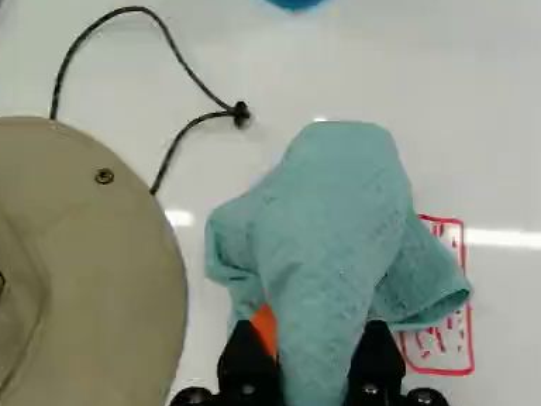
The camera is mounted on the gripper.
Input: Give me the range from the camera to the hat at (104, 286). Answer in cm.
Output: approximately 22.0 cm
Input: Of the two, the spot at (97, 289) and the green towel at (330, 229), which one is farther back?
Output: the spot at (97, 289)
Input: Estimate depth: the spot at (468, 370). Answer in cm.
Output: approximately 17.1 cm
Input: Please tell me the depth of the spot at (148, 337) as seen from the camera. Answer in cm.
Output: approximately 20.3 cm
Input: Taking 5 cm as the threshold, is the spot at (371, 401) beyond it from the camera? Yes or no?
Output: yes
